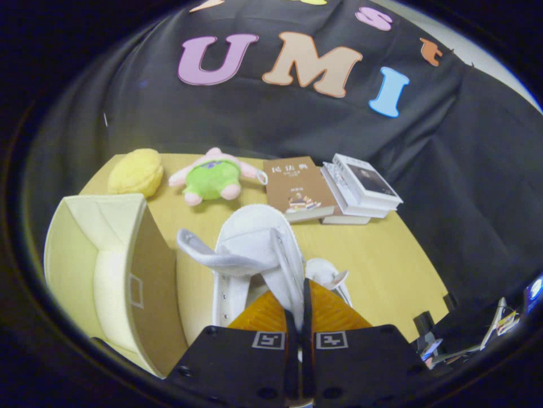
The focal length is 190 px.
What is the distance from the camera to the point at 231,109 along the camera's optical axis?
2.279ft

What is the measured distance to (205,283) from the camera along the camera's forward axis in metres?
0.299

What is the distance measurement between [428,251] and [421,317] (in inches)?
27.68

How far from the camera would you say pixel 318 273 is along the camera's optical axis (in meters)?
0.312

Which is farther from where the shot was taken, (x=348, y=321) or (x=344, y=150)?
(x=344, y=150)

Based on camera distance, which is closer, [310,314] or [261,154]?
[310,314]

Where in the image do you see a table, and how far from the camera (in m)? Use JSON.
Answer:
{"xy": [388, 266], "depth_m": 0.396}

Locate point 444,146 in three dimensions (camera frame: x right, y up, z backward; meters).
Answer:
(0.923, 0.391, -0.635)

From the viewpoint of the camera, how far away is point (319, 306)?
0.310ft

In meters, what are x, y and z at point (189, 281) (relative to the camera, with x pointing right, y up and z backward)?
(-0.159, -0.160, -0.292)

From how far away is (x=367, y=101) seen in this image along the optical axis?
0.647m

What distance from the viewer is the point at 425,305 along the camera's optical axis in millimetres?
290

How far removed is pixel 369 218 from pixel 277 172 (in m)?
0.329

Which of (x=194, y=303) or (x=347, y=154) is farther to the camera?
(x=347, y=154)

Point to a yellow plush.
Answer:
(135,171)

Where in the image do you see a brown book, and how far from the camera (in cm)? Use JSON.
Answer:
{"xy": [298, 187], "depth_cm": 50.6}

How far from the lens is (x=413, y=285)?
0.346m

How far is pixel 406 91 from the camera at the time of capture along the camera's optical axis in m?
0.560

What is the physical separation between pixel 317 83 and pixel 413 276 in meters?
0.884

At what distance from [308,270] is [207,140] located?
777mm
